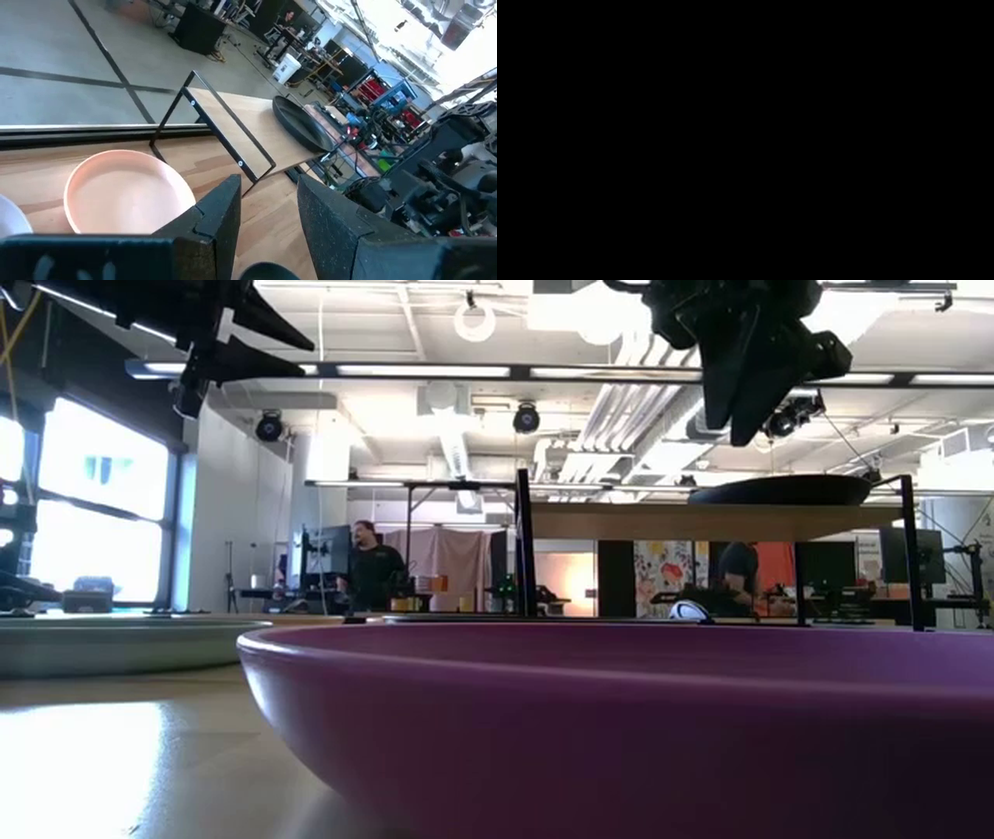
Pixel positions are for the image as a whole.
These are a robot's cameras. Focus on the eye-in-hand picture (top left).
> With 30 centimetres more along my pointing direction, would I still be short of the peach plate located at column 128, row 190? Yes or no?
no
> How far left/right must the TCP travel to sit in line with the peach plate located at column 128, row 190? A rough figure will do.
left: 0.20 metres
